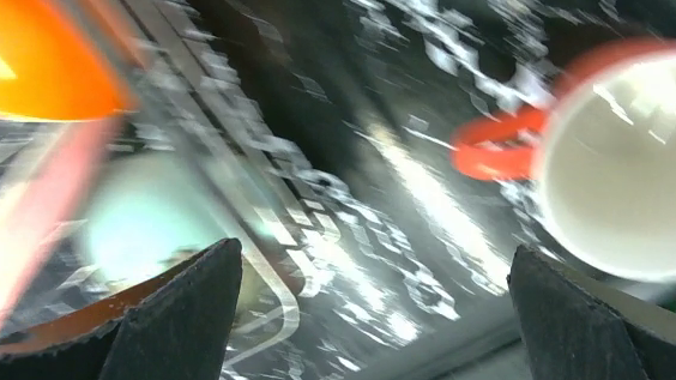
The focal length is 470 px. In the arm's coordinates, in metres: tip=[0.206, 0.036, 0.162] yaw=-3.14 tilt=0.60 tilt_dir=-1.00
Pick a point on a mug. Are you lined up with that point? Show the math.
Mug: pixel (640, 164)
Going straight down, the gripper lands at: (461, 138)
Gap right in the picture ≈ 0.093 m
Gap up in the picture ≈ 0.001 m
Picture right, in the arm's axes = (cos(yaw), sin(yaw)) = (cos(-3.14), sin(-3.14)) = (-1.000, -0.002)
Picture up, in the arm's axes = (-sin(yaw), cos(yaw)) = (0.002, -1.000)
Move = gap right · picture right + gap up · picture up = 0.093 · (-1.000, -0.002) + 0.001 · (0.002, -1.000) = (-0.093, -0.001) m
New position = tip + move = (0.206, 0.036) + (-0.093, -0.001) = (0.113, 0.035) m
Length of the move = √((-0.093)² + (-0.001)²) = 0.093 m
Lined up (within 0.02 m)? 0.093 ≥ 0.02, so no
